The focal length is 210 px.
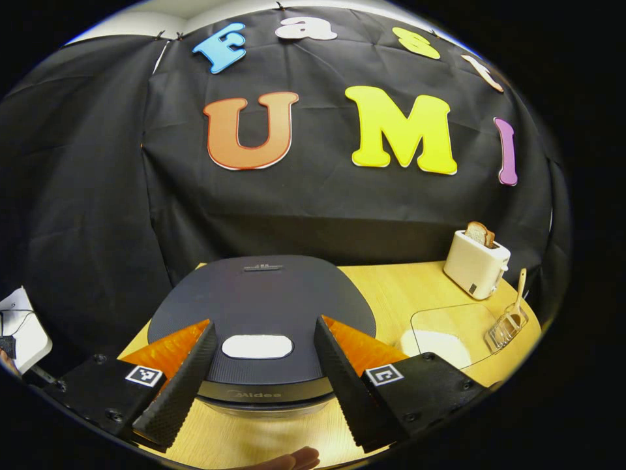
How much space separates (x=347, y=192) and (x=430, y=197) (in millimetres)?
261

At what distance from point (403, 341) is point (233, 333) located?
0.271m

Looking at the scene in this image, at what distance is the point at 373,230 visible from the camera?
1.984ft

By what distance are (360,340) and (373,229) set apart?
1.708 ft

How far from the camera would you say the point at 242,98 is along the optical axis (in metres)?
0.499

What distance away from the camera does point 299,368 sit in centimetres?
12.3

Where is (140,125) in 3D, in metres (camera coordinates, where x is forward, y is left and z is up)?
(0.454, 0.601, 0.475)

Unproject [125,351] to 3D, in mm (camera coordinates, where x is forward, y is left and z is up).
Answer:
(213, 350, -270)

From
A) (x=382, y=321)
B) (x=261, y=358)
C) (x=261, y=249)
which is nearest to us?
(x=261, y=358)

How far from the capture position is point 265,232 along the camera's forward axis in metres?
0.624

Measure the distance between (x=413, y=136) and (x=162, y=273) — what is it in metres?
1.050

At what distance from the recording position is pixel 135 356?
0.059m

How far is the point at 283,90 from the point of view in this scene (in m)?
0.490

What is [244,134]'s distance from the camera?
1.757ft

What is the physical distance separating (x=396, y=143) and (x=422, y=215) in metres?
0.247

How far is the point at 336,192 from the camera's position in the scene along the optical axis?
1.864 ft

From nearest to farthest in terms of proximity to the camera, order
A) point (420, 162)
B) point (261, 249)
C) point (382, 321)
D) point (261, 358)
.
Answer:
point (261, 358) → point (382, 321) → point (420, 162) → point (261, 249)

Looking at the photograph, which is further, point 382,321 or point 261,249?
point 261,249

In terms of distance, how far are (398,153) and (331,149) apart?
192 millimetres

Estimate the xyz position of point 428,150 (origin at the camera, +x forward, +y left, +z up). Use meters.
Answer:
(0.487, -0.348, 0.269)

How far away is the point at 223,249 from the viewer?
66.5 centimetres

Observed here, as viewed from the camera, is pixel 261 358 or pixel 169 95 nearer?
pixel 261 358
